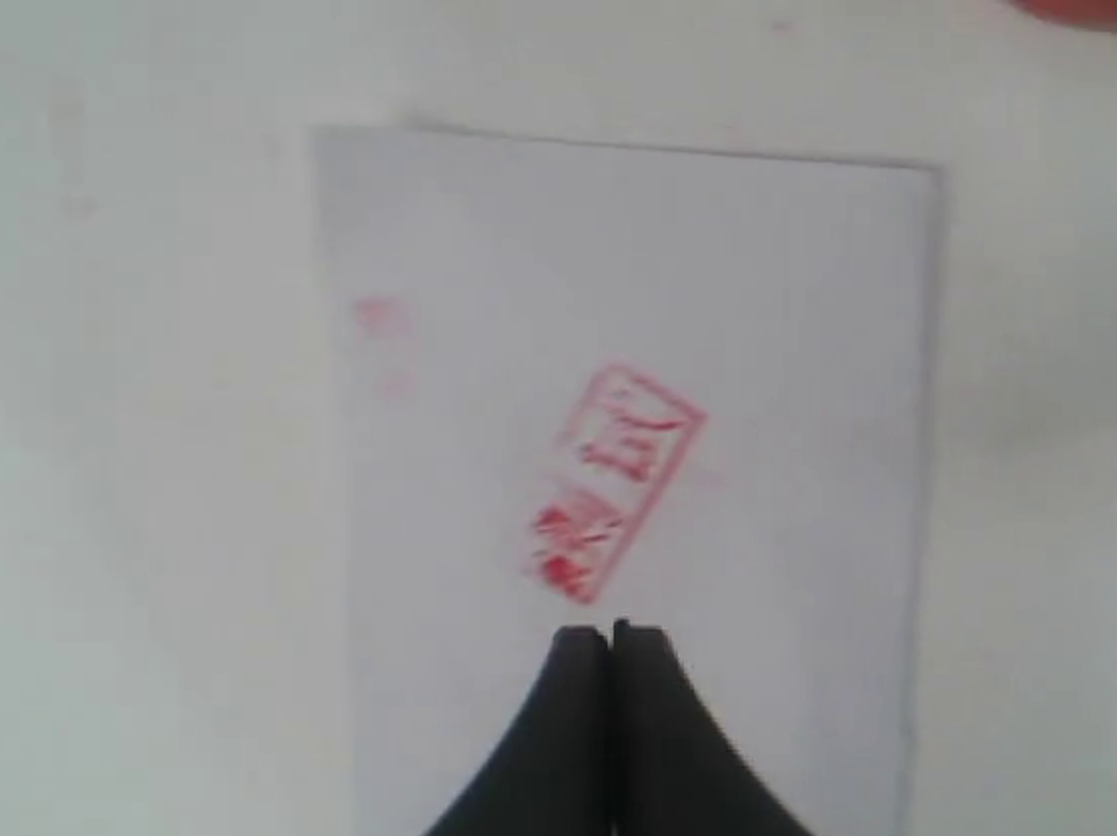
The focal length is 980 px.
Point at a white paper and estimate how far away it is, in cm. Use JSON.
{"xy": [506, 269], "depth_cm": 15.8}
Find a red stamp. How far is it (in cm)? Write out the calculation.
Location: (630, 430)
Endpoints: (543, 580), (656, 386)
Size in the image = √((656 − 543)² + (580 − 386)²) = 225 px
True size ≈ 3.8 cm
Depth = focal length × true size / size in the image = 980 × 3.8 / 225 = 16.6 cm
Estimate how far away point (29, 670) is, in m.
0.149
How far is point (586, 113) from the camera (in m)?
0.158
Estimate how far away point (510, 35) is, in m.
0.153
